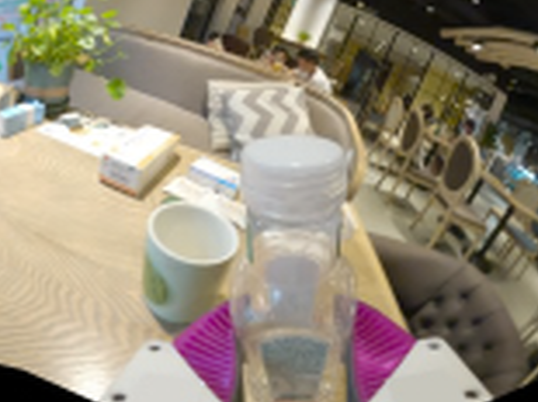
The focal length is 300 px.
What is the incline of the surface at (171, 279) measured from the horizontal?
89°
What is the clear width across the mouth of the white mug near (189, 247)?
3.1 in
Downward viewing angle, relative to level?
27°
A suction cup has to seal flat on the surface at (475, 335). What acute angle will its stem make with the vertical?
64°
